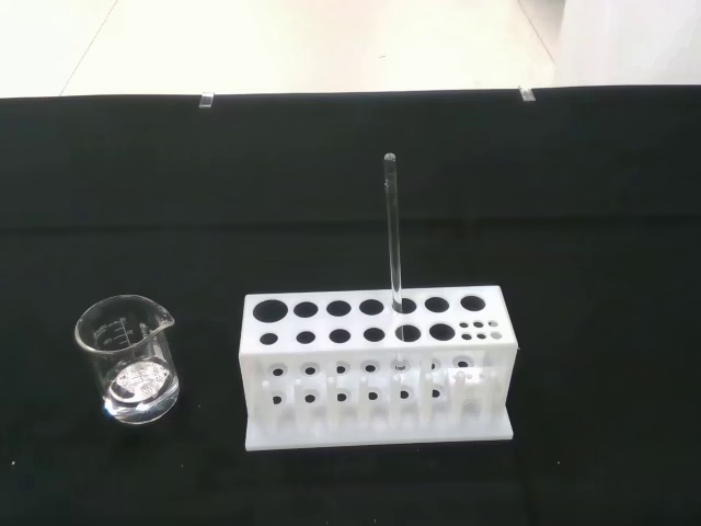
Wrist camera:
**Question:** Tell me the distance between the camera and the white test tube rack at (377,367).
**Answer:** 0.568 meters.

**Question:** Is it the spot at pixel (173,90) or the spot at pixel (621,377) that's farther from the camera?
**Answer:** The spot at pixel (173,90).

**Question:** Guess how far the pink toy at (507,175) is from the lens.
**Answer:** Pink toy not found.

